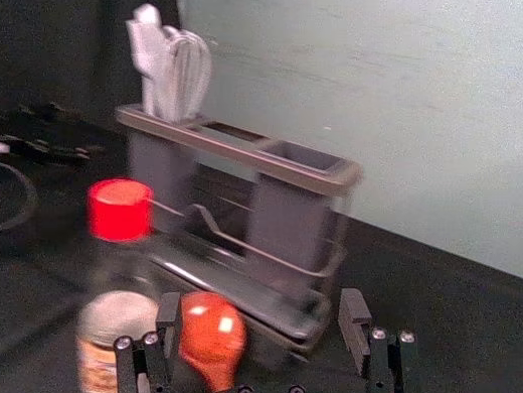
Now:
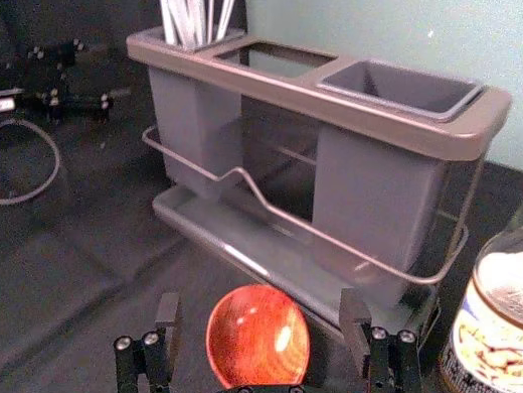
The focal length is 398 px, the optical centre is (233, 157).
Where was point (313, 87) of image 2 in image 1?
[253, 152]
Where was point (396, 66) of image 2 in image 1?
[302, 145]
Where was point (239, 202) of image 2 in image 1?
[184, 240]
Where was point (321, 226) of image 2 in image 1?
[252, 246]
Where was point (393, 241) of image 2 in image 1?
[299, 251]
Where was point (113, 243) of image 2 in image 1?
[80, 268]
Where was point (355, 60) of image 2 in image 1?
[276, 139]
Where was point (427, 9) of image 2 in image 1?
[324, 110]
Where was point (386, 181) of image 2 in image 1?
[295, 211]
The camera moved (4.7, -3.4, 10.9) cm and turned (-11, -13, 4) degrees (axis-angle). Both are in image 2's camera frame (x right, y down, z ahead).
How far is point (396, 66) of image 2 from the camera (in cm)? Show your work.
Same point in image 1: (302, 145)
Lens distortion: small
With the camera's turn undone = (302, 145) rotated by (11, 13, -4) degrees = (400, 55)
Shift in y = 55 - 66 = -11 px
Pixels from centre = 55 - 157 = -102 px
Depth = (focal length × move down - pixels from centre × move ahead) / shift = (398 × (-3.4) - (-102) × 10.9) / (-11) = (-1353.2 - (-1111.8)) / (-11) = -241.4 / (-11) = 21.9 cm
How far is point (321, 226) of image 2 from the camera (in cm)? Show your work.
Same point in image 1: (252, 246)
Lens distortion: small
With the camera's turn undone = (252, 246) rotated by (11, 13, -4) degrees = (347, 165)
Shift in y = 165 - 226 = -61 px
Pixels from centre = 165 - 157 = 8 px
Depth = (focal length × move down - pixels from centre × move ahead) / shift = (398 × (-3.4) - 8 × 10.9) / (-61) = (-1353.2 - 87.2) / (-61) = -1440.4 / (-61) = 23.6 cm
